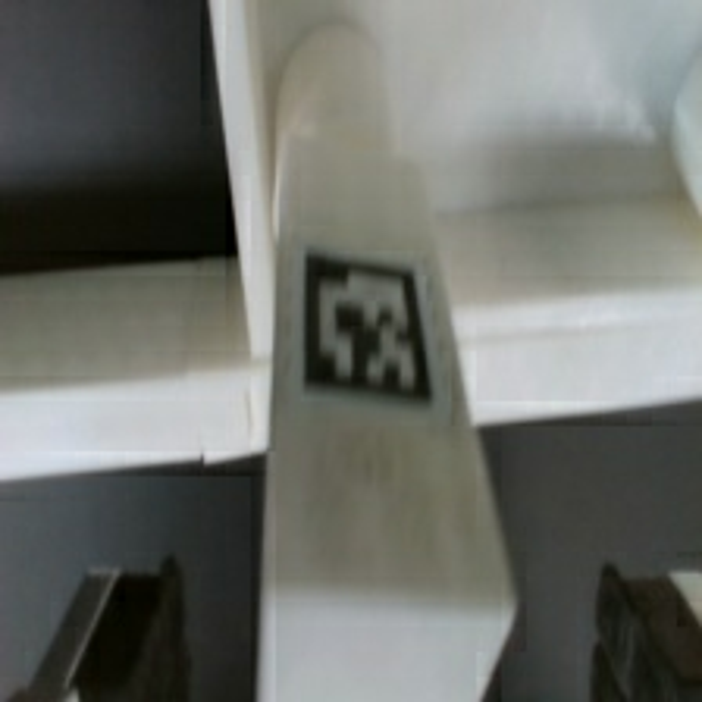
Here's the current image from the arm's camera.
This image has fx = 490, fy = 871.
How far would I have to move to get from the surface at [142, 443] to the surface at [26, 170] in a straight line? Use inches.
2.2 in

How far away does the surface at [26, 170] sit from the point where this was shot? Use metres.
0.142 m

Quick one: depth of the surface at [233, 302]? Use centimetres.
15.1 cm

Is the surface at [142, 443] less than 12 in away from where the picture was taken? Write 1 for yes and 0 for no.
1

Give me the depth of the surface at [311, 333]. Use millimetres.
79 mm

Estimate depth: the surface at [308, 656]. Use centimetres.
6.3 cm

